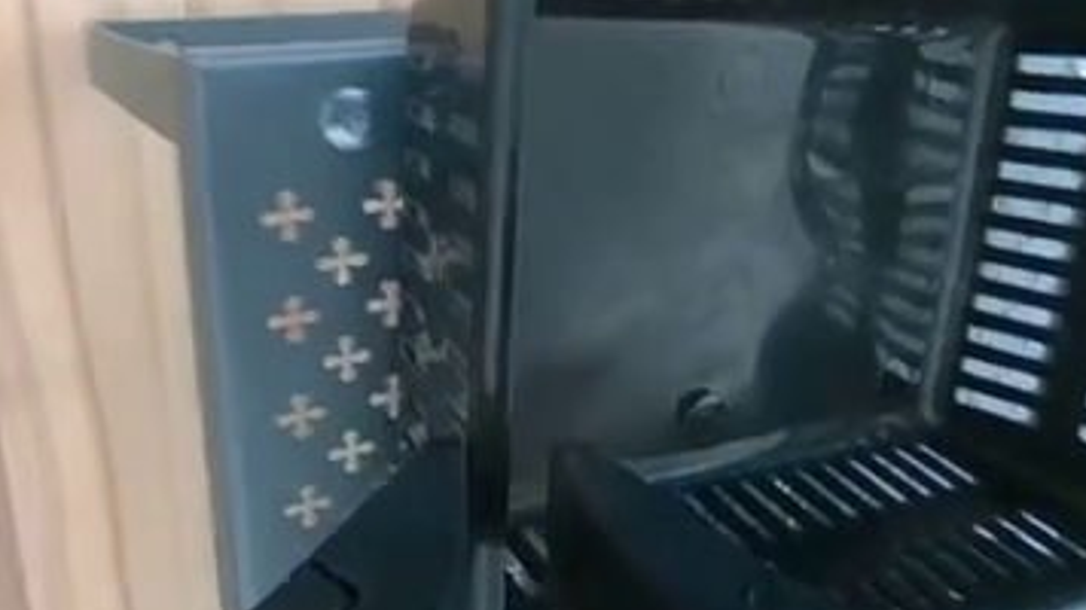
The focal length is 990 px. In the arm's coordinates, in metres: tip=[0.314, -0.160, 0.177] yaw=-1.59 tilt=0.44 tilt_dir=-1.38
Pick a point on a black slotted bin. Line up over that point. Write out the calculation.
Black slotted bin: pixel (858, 144)
Spot straight below the gripper: (359, 348)
Error right in the image ≈ 0.108 m
Error up in the image ≈ 0.027 m
Image right, in the arm's axes = (cos(yaw), sin(yaw)) = (cos(-1.59), sin(-1.59)) = (-0.019, -1.000)
Image up, in the arm's axes = (-sin(yaw), cos(yaw)) = (1.000, -0.019)
Move = error right * image right + error up * image up = 0.108 * (-0.019, -1.000) + 0.027 * (1.000, -0.019) = (0.025, -0.109) m
Target = tip + move = (0.314, -0.160) + (0.025, -0.109) = (0.339, -0.269) m
Distance to move = sqrt(0.025^2 + (-0.109)^2) = 0.112 m
Lined up to begin with (within 0.02 m)? 0.112 >= 0.02, so no
